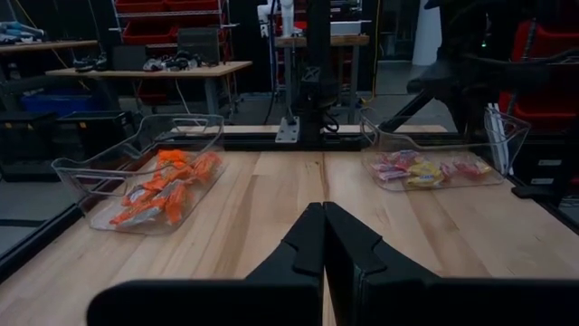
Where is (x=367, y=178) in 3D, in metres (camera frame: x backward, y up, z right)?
(-0.548, -0.025, 0.142)

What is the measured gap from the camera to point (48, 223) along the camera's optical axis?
1.384 feet

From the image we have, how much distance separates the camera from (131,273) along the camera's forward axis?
350 millimetres

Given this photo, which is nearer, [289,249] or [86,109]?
[289,249]

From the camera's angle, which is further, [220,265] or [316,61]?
[316,61]

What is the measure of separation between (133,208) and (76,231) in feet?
0.281

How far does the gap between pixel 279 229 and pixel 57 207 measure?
2.236 metres

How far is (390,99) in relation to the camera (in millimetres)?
3759

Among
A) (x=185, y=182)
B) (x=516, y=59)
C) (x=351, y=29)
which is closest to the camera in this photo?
(x=185, y=182)

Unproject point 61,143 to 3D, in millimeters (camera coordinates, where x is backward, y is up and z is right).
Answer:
(-2233, 170, -1769)

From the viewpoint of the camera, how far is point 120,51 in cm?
256.2

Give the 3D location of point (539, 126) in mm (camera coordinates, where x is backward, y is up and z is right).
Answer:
(-1341, 182, 1150)

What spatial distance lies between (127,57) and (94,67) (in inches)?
15.25

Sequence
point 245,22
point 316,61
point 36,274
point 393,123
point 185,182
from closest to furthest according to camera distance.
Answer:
1. point 36,274
2. point 185,182
3. point 316,61
4. point 393,123
5. point 245,22

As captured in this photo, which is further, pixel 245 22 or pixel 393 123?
pixel 245 22

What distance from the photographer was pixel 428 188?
0.509m

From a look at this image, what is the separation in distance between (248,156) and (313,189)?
20.1 centimetres

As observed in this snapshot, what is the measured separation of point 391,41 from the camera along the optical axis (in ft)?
15.804

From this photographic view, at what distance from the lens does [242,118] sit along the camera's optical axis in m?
3.269

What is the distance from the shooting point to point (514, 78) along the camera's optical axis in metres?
0.385

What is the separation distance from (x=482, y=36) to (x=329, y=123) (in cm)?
33.3

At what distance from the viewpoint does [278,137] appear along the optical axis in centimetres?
69.7

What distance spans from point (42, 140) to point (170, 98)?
4.209ft
